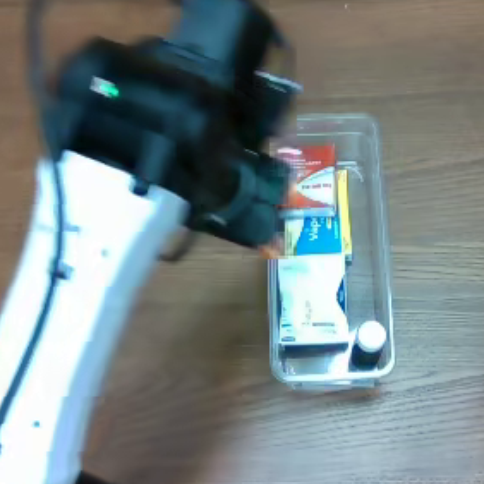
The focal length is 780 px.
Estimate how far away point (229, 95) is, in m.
0.483
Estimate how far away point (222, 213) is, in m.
0.550
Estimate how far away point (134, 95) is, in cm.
39.6
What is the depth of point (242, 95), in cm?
48.8
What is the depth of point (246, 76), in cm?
48.6
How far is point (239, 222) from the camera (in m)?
0.568
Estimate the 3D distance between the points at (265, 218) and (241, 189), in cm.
3.3
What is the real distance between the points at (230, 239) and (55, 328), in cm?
21.1
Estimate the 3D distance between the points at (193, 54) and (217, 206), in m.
0.112
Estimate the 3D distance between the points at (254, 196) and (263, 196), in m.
0.006
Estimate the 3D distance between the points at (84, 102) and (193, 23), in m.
0.099
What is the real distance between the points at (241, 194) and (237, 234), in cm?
3.3
